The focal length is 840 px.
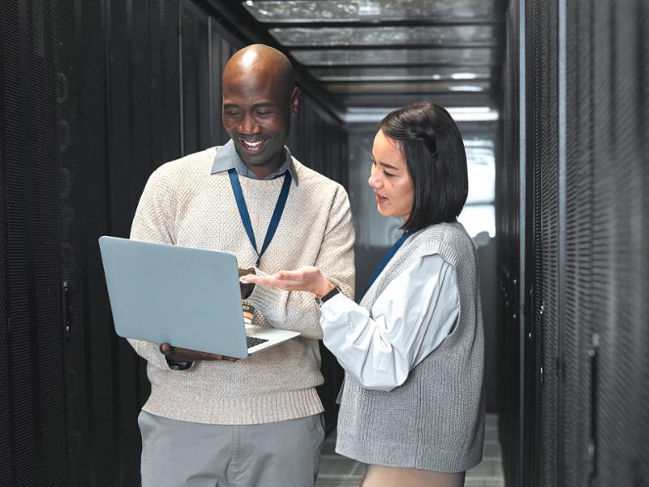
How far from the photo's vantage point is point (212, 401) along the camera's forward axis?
2114mm

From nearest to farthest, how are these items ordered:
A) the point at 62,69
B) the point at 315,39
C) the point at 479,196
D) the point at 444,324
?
1. the point at 444,324
2. the point at 62,69
3. the point at 315,39
4. the point at 479,196

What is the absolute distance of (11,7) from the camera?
7.87 feet

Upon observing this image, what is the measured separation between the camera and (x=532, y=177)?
2386 mm

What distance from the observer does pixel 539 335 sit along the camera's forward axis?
2188mm

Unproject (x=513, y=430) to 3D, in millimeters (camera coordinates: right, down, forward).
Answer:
(813, 806, 3617)

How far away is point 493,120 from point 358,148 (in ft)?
4.27

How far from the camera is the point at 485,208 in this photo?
306 inches

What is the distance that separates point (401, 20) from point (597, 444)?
13.5ft

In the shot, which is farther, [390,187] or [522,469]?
[522,469]

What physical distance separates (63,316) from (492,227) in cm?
559

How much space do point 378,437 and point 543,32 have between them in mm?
1045

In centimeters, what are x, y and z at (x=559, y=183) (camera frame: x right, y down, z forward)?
(47, -12, 167)

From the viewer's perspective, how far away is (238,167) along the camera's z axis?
222cm

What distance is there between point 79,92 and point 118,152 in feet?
1.32

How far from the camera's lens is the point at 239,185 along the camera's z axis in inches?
87.0

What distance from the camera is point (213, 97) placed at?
4.53 metres

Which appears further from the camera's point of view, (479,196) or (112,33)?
(479,196)

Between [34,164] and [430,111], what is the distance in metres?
1.29

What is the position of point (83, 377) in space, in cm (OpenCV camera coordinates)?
(-84, 46, 291)

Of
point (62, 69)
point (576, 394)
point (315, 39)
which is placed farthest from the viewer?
point (315, 39)

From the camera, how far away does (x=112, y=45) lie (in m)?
3.20
